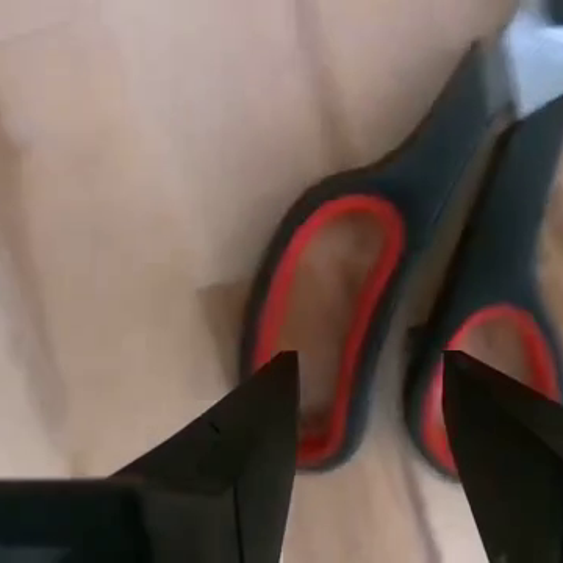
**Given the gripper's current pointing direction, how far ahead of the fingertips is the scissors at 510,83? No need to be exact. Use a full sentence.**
Ignoring sideways offset, the scissors at 510,83 are ahead of the fingertips along the tool axis by 18 millimetres.

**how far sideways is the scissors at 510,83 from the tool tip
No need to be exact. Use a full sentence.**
With respect to the gripper tips, the lateral displacement of the scissors at 510,83 is 27 millimetres right.

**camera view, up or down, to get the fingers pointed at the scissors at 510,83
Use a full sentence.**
To point right at the scissors at 510,83, the image-frame shift for the gripper is up.

